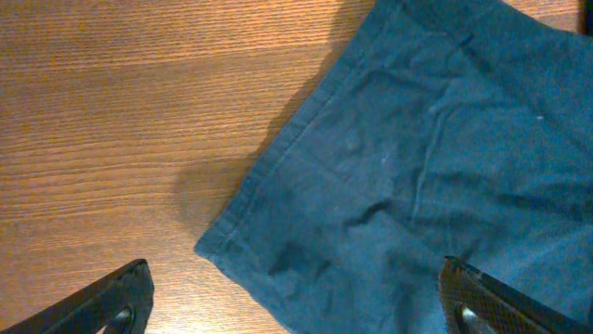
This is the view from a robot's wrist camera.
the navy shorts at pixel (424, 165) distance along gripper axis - 126 millimetres
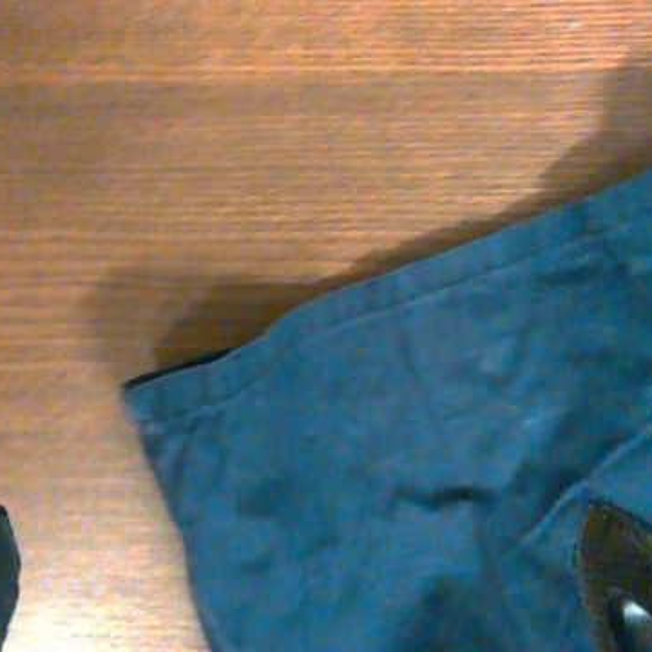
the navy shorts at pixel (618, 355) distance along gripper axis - 120 millimetres
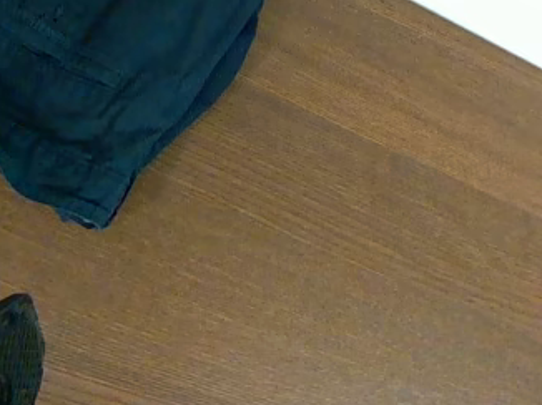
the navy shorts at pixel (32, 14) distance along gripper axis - 295 millimetres
